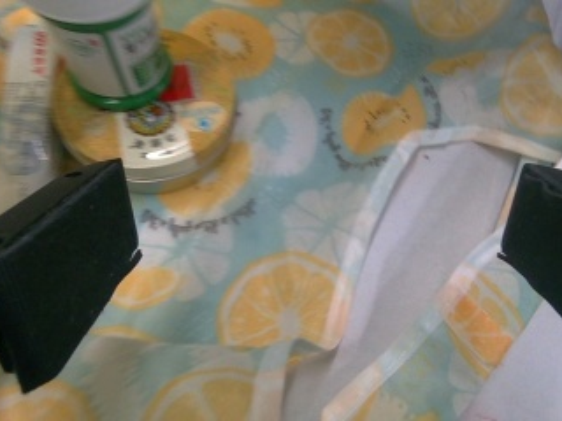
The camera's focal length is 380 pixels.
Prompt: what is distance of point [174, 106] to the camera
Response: The camera is 153 mm from point [174, 106].

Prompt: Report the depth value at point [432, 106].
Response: Roughly 188 mm.

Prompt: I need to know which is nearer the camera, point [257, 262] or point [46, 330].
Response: point [46, 330]

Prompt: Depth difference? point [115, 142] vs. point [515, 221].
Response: 62 mm more distance.

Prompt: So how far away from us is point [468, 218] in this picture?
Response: 175 mm, roughly.

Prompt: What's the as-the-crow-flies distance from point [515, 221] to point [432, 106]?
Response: 122 mm

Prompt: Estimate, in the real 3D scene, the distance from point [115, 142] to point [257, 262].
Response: Best guess: 71 mm.

